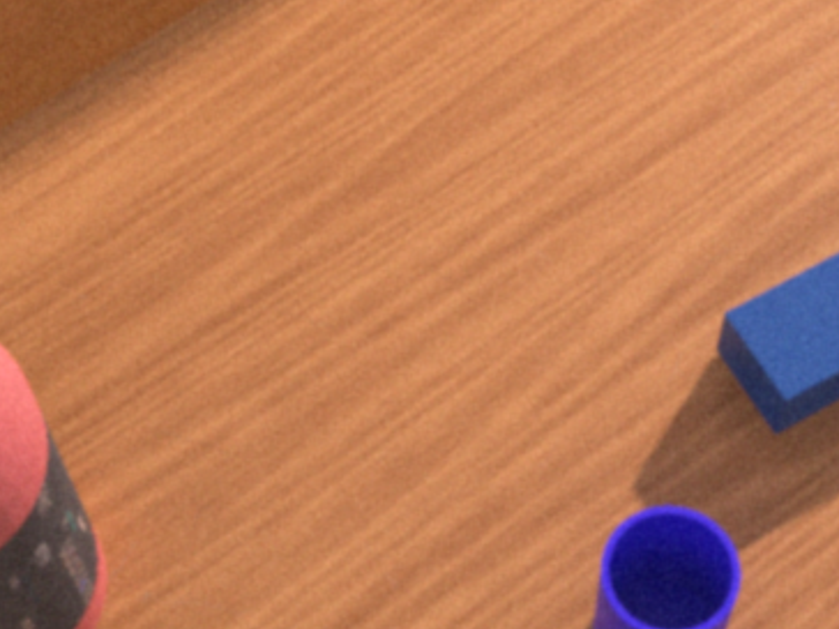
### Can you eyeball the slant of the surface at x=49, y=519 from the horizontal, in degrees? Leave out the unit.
90

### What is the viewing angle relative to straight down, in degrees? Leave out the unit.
27

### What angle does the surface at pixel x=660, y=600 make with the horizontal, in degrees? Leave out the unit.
0

